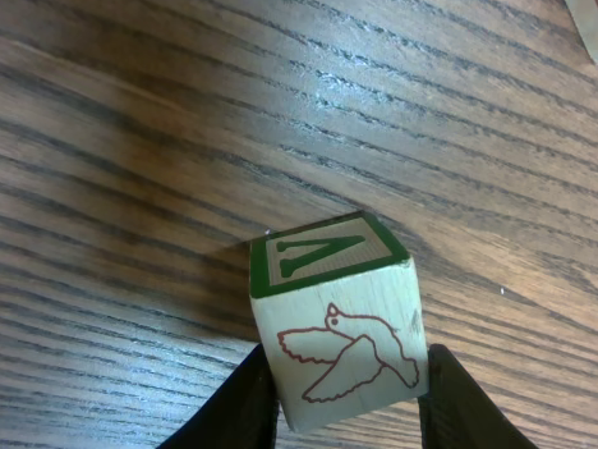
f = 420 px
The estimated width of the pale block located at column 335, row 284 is 30 millimeters.
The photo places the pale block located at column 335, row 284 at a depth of 75 millimeters.
